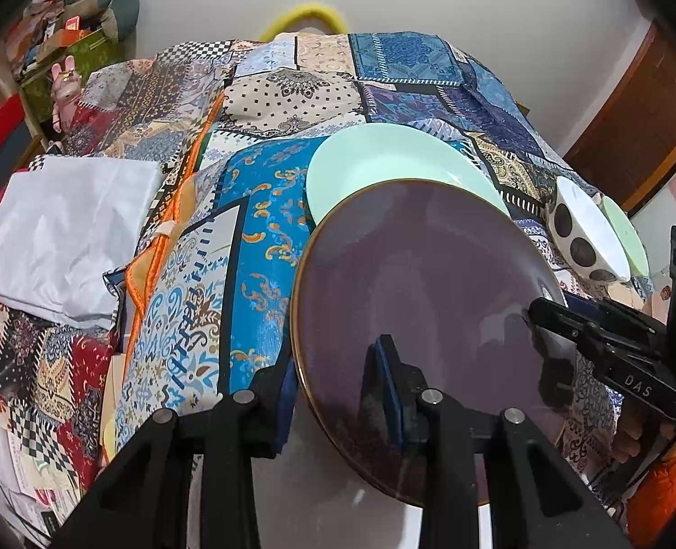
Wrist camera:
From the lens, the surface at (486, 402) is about 12 cm away.
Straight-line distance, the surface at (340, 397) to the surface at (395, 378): 3 cm.
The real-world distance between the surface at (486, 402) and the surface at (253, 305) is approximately 14 cm.
